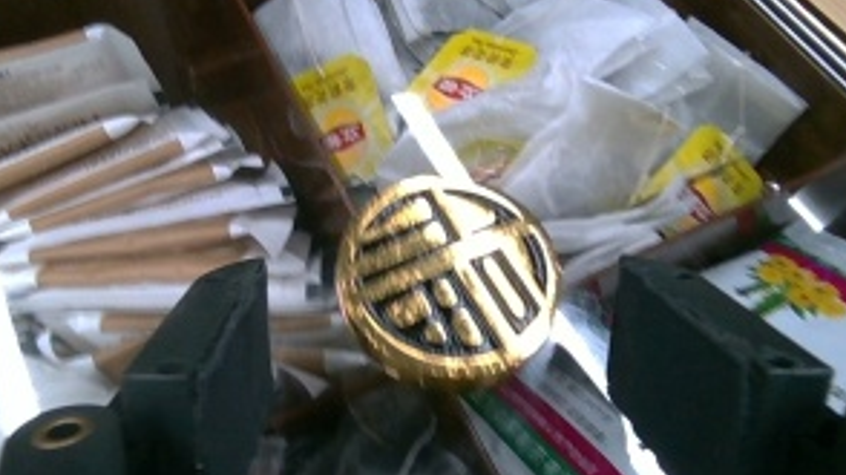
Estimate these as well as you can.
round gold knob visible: YES
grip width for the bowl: not in view
